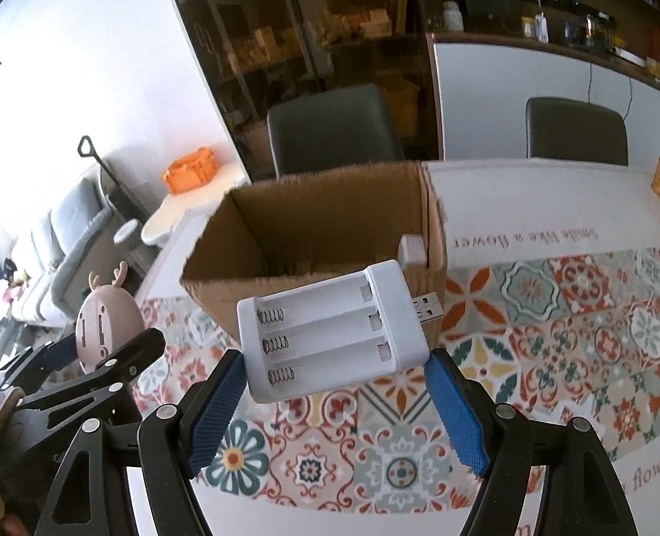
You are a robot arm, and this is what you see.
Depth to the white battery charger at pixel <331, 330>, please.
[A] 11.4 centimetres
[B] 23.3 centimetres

A

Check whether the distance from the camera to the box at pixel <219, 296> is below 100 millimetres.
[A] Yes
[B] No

B

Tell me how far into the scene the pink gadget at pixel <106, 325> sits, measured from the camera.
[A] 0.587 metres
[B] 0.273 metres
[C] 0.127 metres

C

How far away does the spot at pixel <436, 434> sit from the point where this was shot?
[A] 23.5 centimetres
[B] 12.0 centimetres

A

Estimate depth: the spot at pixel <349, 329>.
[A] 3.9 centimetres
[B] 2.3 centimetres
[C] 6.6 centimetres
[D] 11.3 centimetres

D

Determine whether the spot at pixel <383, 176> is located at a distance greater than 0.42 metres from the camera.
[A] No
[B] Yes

A

